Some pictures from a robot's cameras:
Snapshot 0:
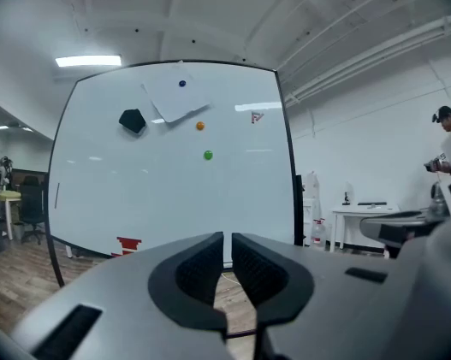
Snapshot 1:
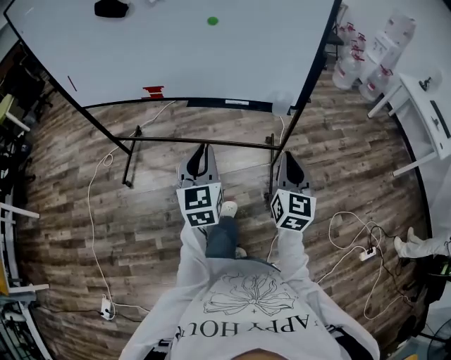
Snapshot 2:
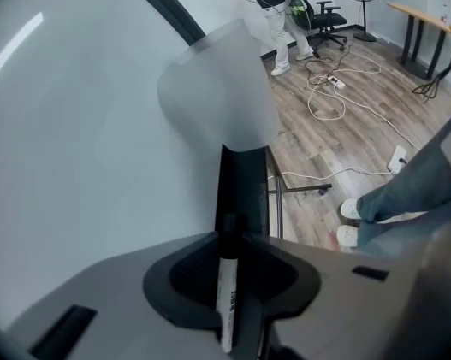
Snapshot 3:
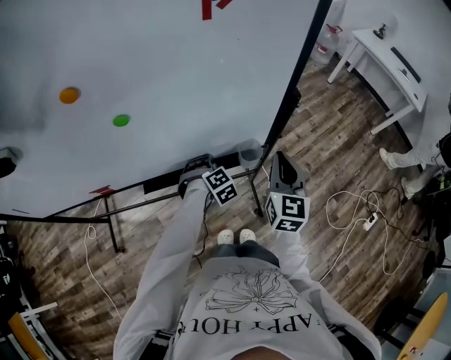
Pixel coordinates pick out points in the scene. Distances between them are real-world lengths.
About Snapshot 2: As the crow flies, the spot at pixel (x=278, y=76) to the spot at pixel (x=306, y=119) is 75.8 centimeters.
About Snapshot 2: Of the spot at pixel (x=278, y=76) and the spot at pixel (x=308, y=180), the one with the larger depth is the spot at pixel (x=278, y=76).
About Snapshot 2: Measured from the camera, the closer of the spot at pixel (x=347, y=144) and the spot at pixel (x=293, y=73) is the spot at pixel (x=347, y=144).
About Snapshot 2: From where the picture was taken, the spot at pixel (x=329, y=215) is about 69.4 centimeters away.
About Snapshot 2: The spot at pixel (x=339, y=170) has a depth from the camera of 70.0 centimeters.
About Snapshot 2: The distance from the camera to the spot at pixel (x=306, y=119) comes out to 89.5 centimeters.
